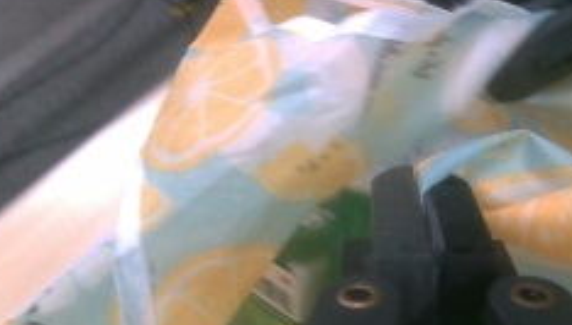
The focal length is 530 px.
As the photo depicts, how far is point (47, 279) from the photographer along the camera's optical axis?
0.44 meters

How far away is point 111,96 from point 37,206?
108.7cm

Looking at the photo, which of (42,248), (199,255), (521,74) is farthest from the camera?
(42,248)

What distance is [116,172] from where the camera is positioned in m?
0.49

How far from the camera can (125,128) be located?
0.53 m

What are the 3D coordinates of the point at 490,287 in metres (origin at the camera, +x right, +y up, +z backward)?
(0.029, -0.018, -0.071)

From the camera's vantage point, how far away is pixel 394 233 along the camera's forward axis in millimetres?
85

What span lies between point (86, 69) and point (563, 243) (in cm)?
163.2

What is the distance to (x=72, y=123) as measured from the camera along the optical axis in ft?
4.82

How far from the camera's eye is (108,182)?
1.601ft

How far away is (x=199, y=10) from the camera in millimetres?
1705

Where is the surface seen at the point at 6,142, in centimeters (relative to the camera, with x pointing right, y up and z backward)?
(-69.0, 4.7, -144.4)

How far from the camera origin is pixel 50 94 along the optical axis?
1537 millimetres

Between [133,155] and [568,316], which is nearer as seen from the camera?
[568,316]

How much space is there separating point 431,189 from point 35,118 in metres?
1.54

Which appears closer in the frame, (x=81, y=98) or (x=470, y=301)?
(x=470, y=301)

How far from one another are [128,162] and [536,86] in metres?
0.39

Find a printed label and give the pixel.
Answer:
[304,262]
